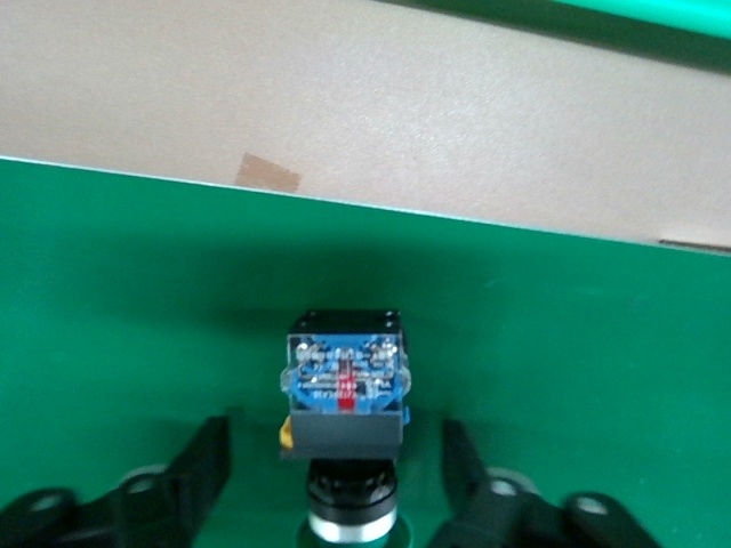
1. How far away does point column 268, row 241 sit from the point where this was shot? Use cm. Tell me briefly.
The camera is 14.4cm from point column 268, row 241.
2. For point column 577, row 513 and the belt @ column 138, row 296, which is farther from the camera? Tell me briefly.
The belt @ column 138, row 296 is further away.
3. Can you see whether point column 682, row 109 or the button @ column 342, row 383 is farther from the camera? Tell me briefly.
Looks like point column 682, row 109.
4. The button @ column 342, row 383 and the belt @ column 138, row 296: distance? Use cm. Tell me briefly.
Straight line: 7.9cm.
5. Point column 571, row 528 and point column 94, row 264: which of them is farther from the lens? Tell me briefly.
It's point column 94, row 264.
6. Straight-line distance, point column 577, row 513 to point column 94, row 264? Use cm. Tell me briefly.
That's roughly 15.7cm.
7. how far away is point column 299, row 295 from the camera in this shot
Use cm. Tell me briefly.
Point column 299, row 295 sits about 14.6cm away.
